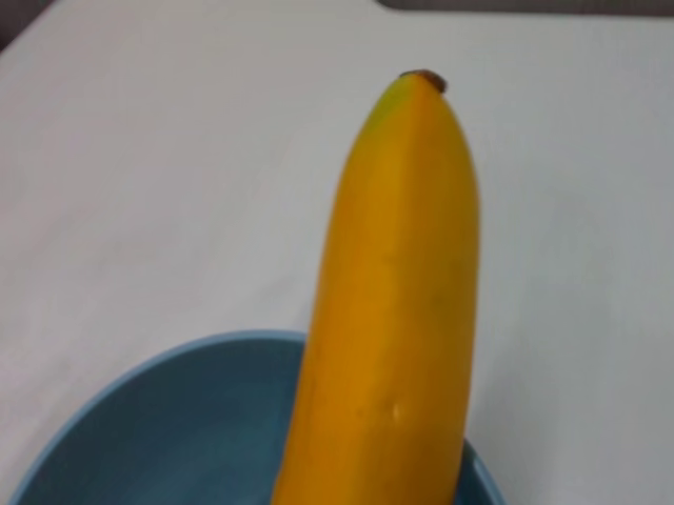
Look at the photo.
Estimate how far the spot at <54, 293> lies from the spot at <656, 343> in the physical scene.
35.4cm
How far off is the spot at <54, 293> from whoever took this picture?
42.0cm
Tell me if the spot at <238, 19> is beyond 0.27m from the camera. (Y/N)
Y
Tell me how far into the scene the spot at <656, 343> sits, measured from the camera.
27.9cm
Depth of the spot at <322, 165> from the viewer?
41.8cm
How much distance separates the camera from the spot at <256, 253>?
38.7cm
